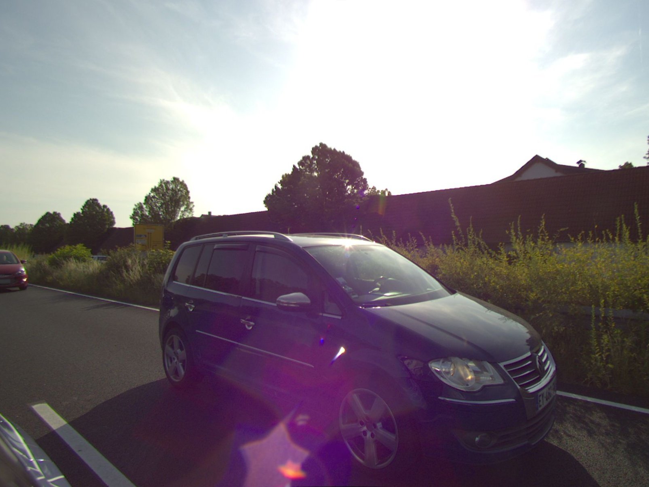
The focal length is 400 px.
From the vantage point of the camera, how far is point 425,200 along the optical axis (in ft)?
98.9

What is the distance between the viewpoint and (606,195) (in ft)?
70.4

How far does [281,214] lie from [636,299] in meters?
28.6

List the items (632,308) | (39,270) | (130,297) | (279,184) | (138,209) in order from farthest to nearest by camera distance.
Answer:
1. (138,209)
2. (279,184)
3. (39,270)
4. (130,297)
5. (632,308)

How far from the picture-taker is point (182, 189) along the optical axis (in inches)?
2187

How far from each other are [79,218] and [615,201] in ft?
260

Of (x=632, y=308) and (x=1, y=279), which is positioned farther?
(x=1, y=279)

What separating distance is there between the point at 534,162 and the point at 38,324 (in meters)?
40.3

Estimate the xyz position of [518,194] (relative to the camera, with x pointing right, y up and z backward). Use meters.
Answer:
(12.35, 3.02, -25.20)

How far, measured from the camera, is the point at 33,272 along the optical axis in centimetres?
2267

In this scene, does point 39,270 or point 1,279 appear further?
point 39,270

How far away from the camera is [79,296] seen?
1408cm

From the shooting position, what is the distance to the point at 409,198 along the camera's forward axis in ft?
103

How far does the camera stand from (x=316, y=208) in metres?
31.4

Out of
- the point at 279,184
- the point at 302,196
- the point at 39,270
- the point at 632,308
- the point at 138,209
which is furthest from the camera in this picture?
the point at 138,209

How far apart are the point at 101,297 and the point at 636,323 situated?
14.3m

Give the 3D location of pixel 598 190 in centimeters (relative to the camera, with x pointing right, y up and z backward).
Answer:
(1536, 285, -2193)

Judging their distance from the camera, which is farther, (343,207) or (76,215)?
(76,215)

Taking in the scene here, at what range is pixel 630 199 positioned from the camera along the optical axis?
804 inches

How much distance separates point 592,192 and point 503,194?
509 cm

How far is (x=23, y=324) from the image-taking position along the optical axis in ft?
28.3

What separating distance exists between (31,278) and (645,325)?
25262 mm

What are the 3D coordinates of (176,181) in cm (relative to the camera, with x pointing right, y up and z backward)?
(-1989, 817, -5562)
